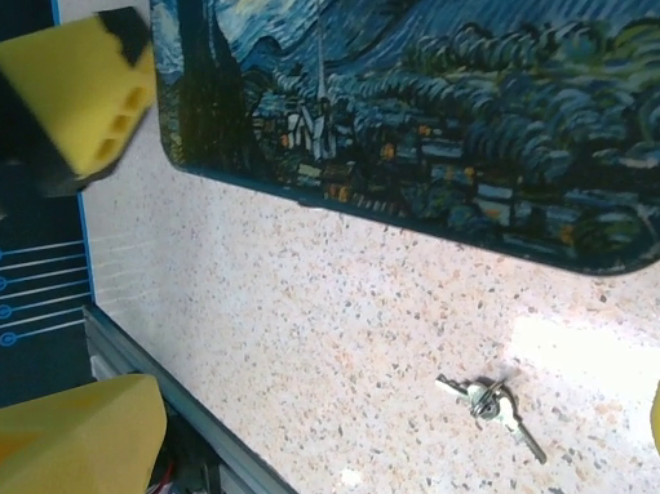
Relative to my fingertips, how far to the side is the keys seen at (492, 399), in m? 0.032 meters right
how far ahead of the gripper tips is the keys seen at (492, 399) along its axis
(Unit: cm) Roughly 6.4 centimeters
